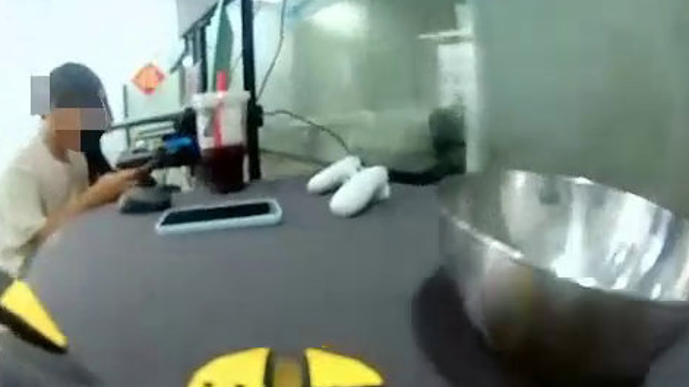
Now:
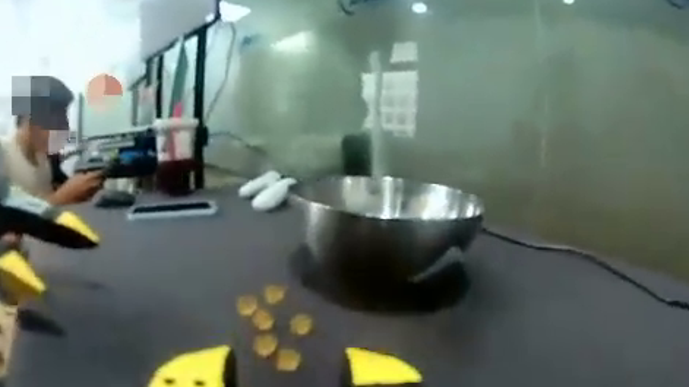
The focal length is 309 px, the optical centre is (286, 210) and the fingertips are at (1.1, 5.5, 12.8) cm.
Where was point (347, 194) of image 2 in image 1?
[513, 204]
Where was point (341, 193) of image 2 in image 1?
[504, 201]
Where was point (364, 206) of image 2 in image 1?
[535, 226]
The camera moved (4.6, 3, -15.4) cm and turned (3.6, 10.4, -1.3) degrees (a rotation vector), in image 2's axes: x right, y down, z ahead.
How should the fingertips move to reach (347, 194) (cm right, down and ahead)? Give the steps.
Same point in image 1: (513, 204)
Lens distortion: too large to triangulate
Estimated depth ≈ 37.2 cm
Right of the camera = (x - centre x) × depth / focal length = (347 - 286) × 37.2 / 309 = 7.3 cm
Down from the camera = (y - centre y) × depth / focal length = (194 - 210) × 37.2 / 309 = -1.9 cm
Offset = (right, down, depth) - fingertips = (7.3, -1.9, 37.2) - (1.1, 5.5, 12.8) = (6.2, -7.4, 24.4) cm
Between the fingers? no
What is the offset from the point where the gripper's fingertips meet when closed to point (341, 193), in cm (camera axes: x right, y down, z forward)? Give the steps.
Same point in image 1: (504, 201)
Lens distortion: too large to triangulate
Estimated depth ≈ 37.2 cm
Right of the camera = (x - centre x) × depth / focal length = (341 - 286) × 37.2 / 309 = 6.6 cm
Down from the camera = (y - centre y) × depth / focal length = (193 - 210) × 37.2 / 309 = -2.0 cm
Offset = (right, down, depth) - fingertips = (6.6, -2.0, 37.2) - (1.1, 5.5, 12.8) = (5.5, -7.5, 24.4) cm
Between the fingers? no
